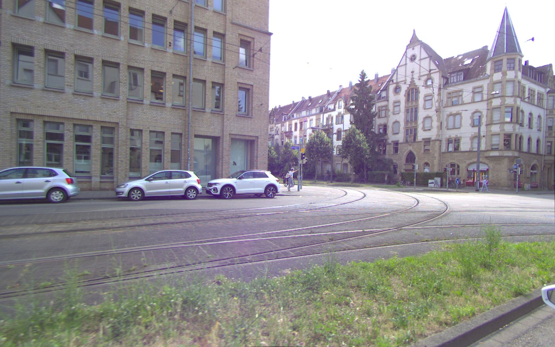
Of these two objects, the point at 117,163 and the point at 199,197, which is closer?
the point at 199,197

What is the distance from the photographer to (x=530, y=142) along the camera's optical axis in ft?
143

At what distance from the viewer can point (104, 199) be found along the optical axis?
39.9 feet

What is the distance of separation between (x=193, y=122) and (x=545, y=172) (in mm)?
58149

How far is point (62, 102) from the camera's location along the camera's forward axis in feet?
49.0

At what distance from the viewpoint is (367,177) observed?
51223 millimetres

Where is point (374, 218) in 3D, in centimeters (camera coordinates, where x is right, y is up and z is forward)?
(309, -135, 923)

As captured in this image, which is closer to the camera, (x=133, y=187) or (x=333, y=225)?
(x=333, y=225)

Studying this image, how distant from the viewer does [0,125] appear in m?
13.7

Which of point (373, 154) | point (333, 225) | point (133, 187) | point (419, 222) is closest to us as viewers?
point (333, 225)

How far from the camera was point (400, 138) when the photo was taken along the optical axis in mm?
51173

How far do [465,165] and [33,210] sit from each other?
5023 centimetres

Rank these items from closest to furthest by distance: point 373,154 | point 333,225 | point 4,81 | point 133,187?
point 333,225
point 133,187
point 4,81
point 373,154

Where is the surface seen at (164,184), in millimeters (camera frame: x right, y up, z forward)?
(-5483, -425, 13491)

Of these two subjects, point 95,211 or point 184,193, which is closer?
point 95,211

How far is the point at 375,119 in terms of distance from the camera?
56.8 metres

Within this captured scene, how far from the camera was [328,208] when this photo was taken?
11.2m

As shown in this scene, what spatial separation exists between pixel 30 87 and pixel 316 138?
38.2 meters

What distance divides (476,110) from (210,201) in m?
45.4

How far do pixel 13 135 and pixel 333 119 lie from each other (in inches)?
2314

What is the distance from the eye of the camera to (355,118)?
52.9 metres

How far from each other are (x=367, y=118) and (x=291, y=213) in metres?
52.9

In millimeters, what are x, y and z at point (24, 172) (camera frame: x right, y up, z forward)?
(-9781, 112, 10922)
